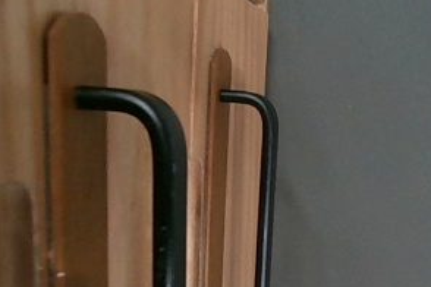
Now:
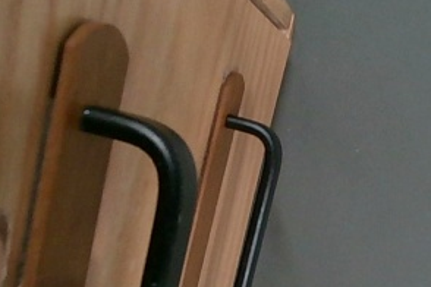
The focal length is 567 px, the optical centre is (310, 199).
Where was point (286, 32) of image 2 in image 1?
[262, 6]
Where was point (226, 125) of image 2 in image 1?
[221, 99]
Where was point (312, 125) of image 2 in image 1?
[301, 89]
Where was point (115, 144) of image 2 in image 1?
[109, 118]
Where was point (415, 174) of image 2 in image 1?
[407, 117]
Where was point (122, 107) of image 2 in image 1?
[109, 85]
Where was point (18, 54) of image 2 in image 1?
[9, 48]
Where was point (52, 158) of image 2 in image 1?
[56, 135]
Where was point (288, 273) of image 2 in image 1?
[304, 233]
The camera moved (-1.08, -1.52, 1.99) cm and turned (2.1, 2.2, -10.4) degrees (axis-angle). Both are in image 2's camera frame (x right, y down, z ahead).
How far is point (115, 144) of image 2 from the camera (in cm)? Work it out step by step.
In image 1: (109, 118)
Lens distortion: small
With the camera's turn undone = (109, 118) rotated by (-2.1, -2.2, 10.4) degrees = (102, 101)
Disparity in y = 101 - 144 = -43 px
Pixels from centre = 101 - 199 = -98 px
Depth = (focal length * move down - pixels from centre * move ahead) / disparity = (567 * (-1.52) - (-98) * 1.99) / (-43) = (-861.84 - (-195.02)) / (-43) = -666.82 / (-43) = 15.5 cm
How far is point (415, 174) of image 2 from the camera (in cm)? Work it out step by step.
In image 1: (407, 117)
Lens distortion: small
With the camera's turn undone = (407, 117) rotated by (-2.1, -2.2, 10.4) degrees = (396, 155)
Disparity in x = 396 - 415 = -19 px
Pixels from centre = 396 - 310 = 86 px
Depth = (focal length * move right - pixels from centre * move ahead) / disparity = (567 * (-1.08) - 86 * 1.99) / (-19) = (-612.36 - 171.14) / (-19) = -783.5 / (-19) = 41.2 cm
